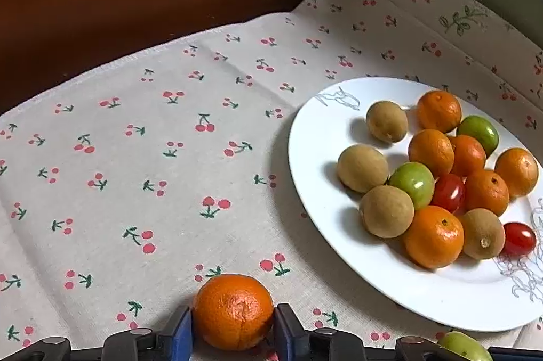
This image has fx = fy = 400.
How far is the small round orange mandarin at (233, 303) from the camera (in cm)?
16.3
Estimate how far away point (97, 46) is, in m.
0.30
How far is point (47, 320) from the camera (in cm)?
16.5
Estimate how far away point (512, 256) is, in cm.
19.9
